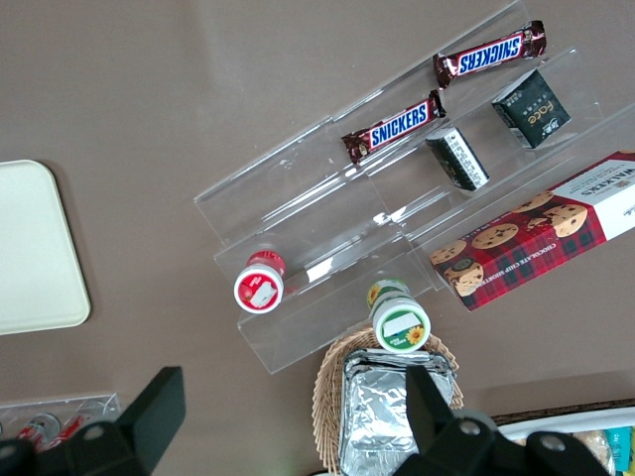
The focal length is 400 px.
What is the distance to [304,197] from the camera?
1.861 ft

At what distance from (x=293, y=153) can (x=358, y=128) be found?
0.098 m

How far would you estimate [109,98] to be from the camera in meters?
0.539

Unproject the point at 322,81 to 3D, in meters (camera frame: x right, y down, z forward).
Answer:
(-0.001, -0.210, 0.540)

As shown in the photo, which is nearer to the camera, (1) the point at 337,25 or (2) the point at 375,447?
(1) the point at 337,25

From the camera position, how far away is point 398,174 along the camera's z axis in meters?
0.571

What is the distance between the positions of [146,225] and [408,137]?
1.298 ft

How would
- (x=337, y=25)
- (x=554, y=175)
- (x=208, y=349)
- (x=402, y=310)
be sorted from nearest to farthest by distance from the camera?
1. (x=402, y=310)
2. (x=337, y=25)
3. (x=554, y=175)
4. (x=208, y=349)

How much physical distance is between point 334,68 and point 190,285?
1.247 feet

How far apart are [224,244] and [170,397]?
469mm

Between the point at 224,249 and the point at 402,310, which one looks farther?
the point at 224,249

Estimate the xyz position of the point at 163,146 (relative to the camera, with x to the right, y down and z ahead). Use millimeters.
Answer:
(-225, -125, 553)

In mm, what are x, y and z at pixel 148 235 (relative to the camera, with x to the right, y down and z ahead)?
(-259, 1, 583)

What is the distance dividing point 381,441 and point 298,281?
260mm

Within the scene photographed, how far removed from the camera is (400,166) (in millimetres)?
568

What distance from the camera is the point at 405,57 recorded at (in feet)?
1.752

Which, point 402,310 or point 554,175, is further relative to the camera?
point 554,175

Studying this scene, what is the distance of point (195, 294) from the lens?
1.990 ft

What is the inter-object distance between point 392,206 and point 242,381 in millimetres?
372

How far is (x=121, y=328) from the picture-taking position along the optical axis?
2.042 feet

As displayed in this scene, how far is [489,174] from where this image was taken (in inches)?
22.49

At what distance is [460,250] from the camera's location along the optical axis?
0.458 m

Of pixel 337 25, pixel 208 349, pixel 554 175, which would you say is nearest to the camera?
pixel 337 25
